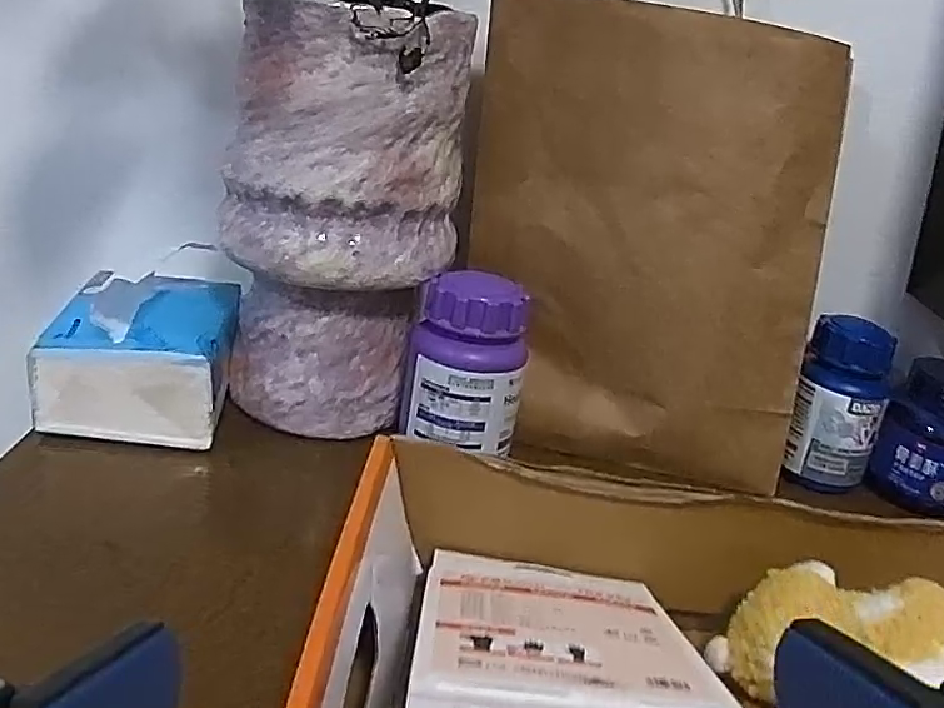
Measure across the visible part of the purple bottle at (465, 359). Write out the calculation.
Actual span ≈ 6.0 cm
Opposite edges: (409, 349), (522, 370)
Span in pixels = sqrt((522 - 409)^2 + (370 - 349)^2) = 115 px
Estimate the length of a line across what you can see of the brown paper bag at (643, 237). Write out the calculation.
Actual span ≈ 20.0 cm
Opposite edges: (473, 208), (818, 267)
Span in pixels = sqrt((818 - 473)^2 + (267 - 208)^2) = 350 px
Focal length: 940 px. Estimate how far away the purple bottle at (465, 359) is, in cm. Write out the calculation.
Depth = focal length * actual span / span in pixels = 940 * 6.0 / 115 = 49.0 cm
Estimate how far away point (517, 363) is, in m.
0.49
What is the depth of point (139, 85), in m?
0.56
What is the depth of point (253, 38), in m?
0.44
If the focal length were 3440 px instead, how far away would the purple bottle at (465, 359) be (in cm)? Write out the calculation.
Depth = focal length * actual span / span in pixels = 3440 * 6.0 / 115 = 179.5 cm
